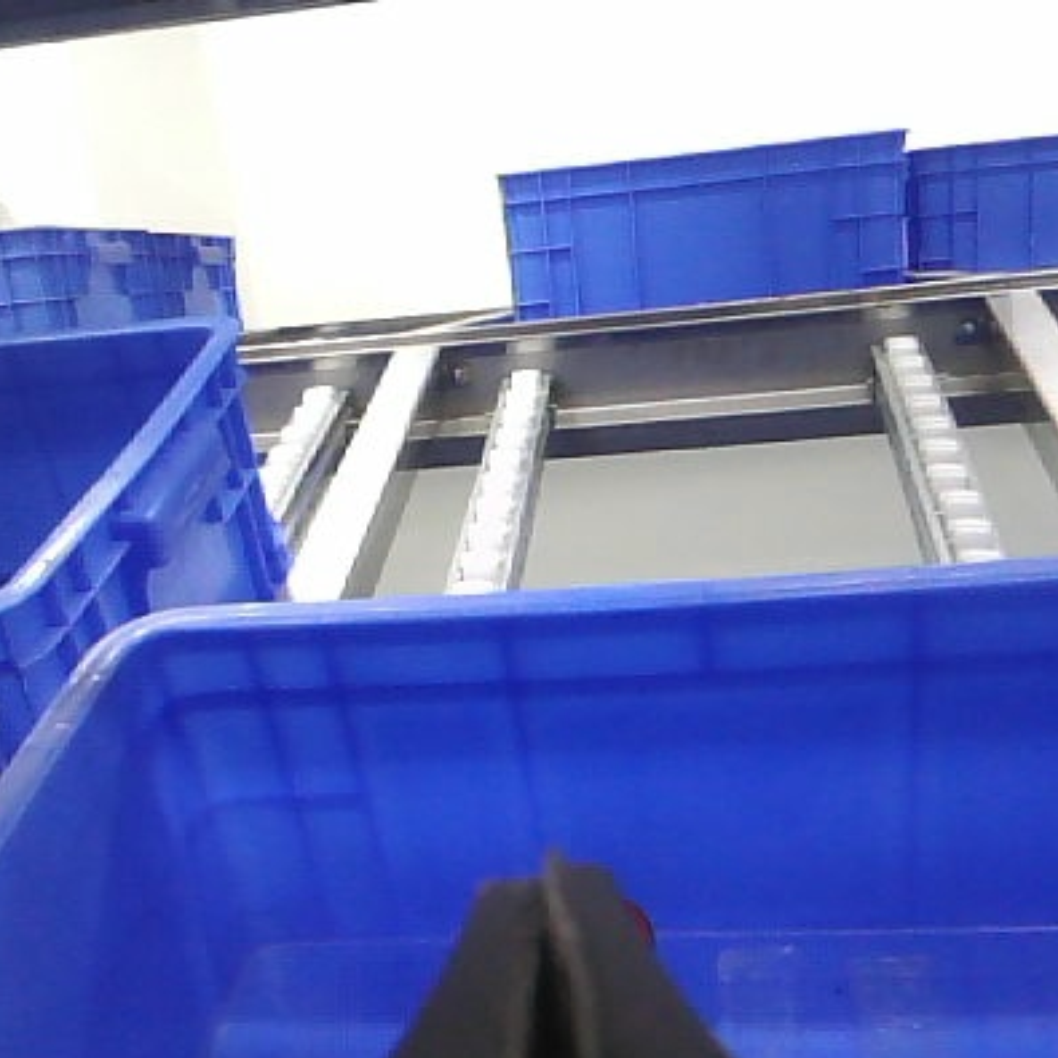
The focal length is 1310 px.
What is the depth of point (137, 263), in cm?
165.2
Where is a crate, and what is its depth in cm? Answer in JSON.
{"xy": [791, 215], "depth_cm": 131.4}
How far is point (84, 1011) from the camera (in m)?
0.413
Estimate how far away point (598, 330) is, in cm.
104.0
